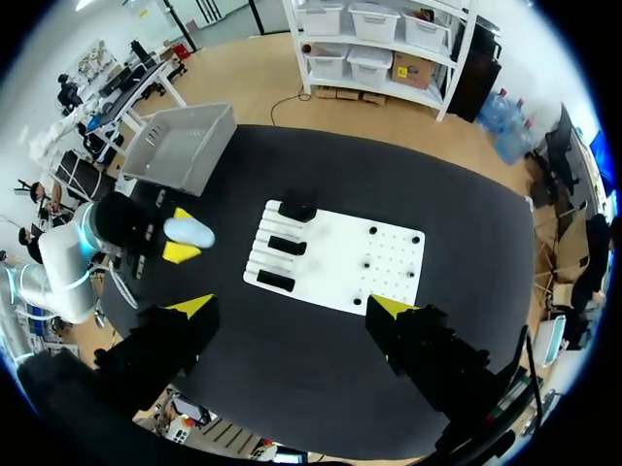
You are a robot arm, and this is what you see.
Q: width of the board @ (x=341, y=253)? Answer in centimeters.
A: The board @ (x=341, y=253): about 15.9 cm.
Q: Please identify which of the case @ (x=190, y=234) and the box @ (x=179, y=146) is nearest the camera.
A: The case, it seems.
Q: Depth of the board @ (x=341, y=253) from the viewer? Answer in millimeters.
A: About 333 mm from the camera.
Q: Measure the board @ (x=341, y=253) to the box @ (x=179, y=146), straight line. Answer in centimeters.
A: 54.9 cm
